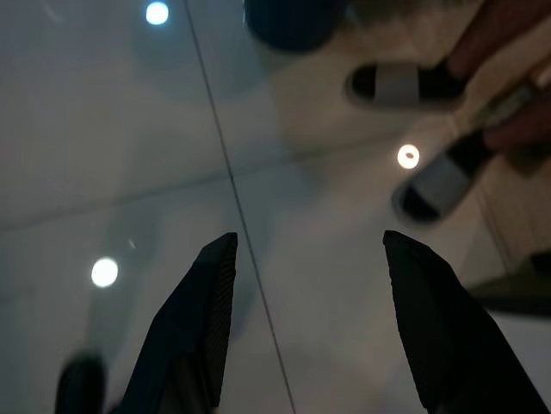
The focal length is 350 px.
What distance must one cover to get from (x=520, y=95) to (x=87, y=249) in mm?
973

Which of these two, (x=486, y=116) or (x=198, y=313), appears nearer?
(x=198, y=313)

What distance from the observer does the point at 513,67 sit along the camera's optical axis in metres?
0.87

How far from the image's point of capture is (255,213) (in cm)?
70.3

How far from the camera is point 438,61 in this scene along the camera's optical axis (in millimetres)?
840

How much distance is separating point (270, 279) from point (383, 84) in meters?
0.48

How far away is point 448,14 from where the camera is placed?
86.7 centimetres

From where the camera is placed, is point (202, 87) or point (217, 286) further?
point (202, 87)

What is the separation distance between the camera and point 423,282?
0.269 feet

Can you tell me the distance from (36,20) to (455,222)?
3.519 ft

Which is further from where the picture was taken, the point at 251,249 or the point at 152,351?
the point at 251,249

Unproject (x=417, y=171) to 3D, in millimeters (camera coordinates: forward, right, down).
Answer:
(781, 323, -67)

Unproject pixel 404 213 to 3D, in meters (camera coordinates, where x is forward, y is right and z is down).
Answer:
(0.746, 0.281, 0.027)

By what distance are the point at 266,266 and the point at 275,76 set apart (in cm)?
44.0

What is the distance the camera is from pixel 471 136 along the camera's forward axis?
0.75 meters

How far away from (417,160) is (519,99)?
26.4 cm

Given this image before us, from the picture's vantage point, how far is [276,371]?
0.63 meters

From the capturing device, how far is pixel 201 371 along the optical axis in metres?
0.07

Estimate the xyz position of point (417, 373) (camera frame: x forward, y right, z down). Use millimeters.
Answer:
(86, 36, 43)

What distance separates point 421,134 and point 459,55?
0.585 feet

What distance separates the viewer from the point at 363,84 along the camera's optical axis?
0.79 meters
